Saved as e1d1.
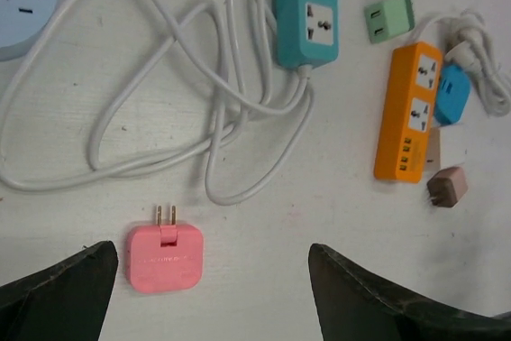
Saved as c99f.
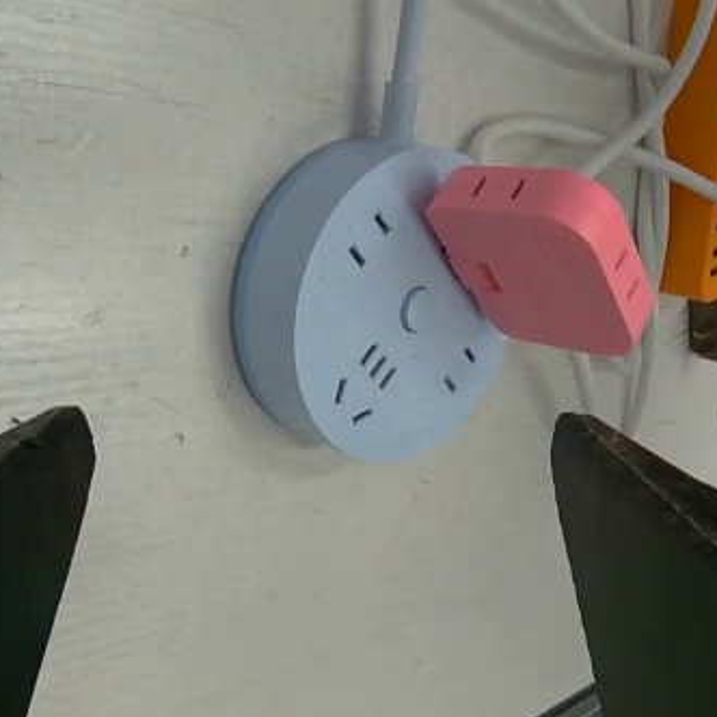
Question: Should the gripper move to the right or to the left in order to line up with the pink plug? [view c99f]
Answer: Right

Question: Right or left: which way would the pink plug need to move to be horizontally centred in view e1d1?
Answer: Right

